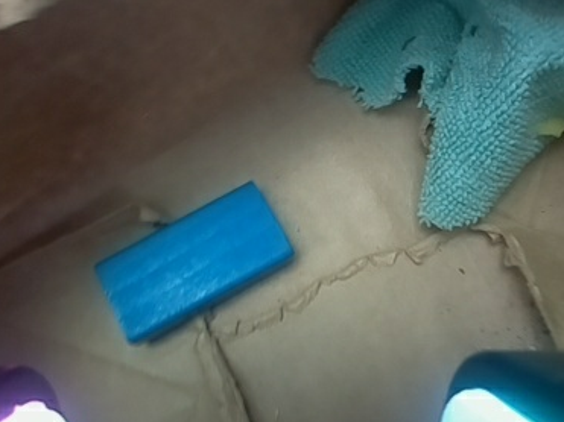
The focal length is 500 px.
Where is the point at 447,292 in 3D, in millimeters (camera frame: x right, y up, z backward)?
(58, -29, -180)

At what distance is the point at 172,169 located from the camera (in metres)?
0.194

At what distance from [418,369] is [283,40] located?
0.414ft

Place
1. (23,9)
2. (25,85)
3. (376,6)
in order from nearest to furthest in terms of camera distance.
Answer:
(23,9)
(25,85)
(376,6)

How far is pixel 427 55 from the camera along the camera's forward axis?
6.52 inches

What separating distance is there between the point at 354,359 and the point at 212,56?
0.117 meters

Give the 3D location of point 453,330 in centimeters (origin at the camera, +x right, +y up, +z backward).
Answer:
(6.0, -4.1, -17.8)

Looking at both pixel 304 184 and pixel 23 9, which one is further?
pixel 304 184

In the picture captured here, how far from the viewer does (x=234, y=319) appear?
0.182m

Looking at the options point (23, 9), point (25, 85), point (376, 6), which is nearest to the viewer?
point (23, 9)

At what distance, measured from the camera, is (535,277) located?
17.6 cm

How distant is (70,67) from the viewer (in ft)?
0.465

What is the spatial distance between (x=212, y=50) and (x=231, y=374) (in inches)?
4.48

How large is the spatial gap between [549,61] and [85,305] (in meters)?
0.170

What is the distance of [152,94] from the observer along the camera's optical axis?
0.568 ft

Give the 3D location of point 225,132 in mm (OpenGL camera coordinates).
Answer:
(-22, 30, -195)

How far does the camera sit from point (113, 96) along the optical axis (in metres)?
0.164

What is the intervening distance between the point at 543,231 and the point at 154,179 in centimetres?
14.3

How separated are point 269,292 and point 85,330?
0.071 m

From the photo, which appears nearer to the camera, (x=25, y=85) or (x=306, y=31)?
(x=25, y=85)

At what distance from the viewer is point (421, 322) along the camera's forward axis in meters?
0.179

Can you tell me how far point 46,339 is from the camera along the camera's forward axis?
0.595 feet
